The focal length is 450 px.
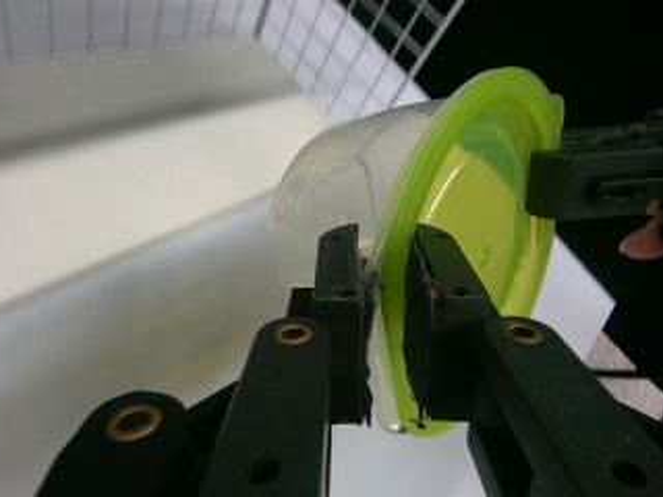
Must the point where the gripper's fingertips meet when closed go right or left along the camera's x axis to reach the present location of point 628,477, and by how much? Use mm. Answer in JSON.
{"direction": "right", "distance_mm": 20}

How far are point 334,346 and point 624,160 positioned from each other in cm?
12.7

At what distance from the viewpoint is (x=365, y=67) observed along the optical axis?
50.2 cm

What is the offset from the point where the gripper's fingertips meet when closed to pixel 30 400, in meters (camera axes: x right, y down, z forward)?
(-0.153, 0.064, 0.098)

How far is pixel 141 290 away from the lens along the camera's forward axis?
26.2 centimetres

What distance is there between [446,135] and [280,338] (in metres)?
0.064

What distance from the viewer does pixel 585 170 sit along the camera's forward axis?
0.147 metres

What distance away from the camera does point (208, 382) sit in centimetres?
25.1

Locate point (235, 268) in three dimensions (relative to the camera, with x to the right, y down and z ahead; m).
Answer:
(-0.063, 0.013, 0.297)

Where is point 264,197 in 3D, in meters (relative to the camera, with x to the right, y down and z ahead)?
(-0.049, -0.037, 0.328)

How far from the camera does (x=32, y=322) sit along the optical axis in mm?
230

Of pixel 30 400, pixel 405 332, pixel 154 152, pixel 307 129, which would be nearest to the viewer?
pixel 405 332

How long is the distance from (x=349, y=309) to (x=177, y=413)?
1.26 inches

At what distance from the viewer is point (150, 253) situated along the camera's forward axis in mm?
277

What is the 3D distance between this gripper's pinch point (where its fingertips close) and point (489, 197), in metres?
0.077

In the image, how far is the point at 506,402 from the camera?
0.203ft

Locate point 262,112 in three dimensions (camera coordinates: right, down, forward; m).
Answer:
(-0.056, -0.111, 0.368)

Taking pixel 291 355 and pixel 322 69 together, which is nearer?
pixel 291 355

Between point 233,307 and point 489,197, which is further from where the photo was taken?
point 233,307

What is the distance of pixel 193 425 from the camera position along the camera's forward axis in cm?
6.1

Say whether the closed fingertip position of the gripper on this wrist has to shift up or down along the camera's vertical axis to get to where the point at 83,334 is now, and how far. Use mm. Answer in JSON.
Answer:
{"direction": "down", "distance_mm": 37}

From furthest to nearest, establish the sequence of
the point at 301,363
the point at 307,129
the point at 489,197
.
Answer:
1. the point at 307,129
2. the point at 489,197
3. the point at 301,363

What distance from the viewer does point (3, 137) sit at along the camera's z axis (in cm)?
26.0

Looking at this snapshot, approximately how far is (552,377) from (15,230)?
26.4cm

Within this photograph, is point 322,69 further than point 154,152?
Yes

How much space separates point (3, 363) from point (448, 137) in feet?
0.749

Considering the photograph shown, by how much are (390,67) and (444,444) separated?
16.45 inches
